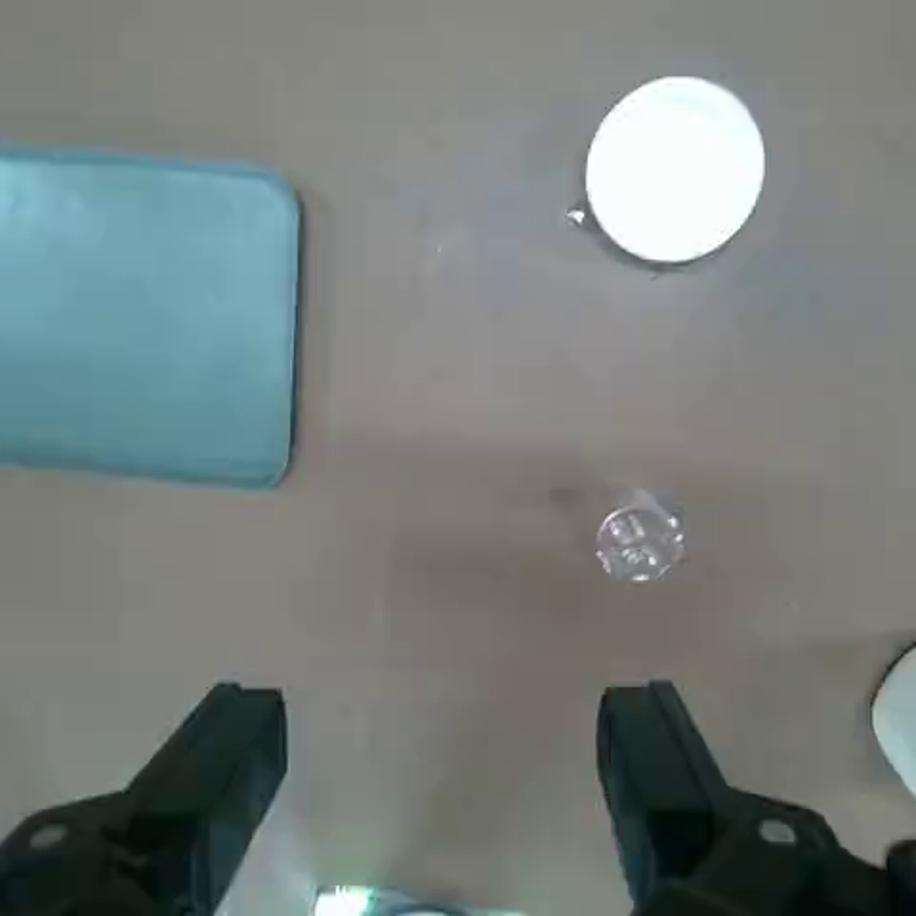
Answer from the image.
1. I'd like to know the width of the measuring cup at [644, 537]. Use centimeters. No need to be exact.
The measuring cup at [644, 537]: about 7 cm.
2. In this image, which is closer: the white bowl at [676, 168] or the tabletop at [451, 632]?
It's the white bowl.
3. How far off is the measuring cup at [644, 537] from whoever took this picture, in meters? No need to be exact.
0.60 m.
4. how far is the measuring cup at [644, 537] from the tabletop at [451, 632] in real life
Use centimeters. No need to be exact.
roughly 18 cm
